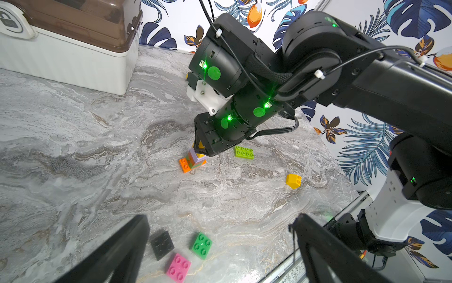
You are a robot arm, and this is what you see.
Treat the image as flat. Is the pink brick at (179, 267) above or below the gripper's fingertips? below
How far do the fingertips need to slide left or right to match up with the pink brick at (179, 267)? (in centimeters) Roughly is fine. left by 8 cm
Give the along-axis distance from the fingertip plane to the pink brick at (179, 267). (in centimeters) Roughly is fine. about 9 cm
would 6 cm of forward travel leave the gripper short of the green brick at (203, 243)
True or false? true
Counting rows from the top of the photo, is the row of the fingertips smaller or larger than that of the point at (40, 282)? smaller
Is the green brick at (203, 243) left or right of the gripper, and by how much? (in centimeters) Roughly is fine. left by 4 cm
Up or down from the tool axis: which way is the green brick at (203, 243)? down
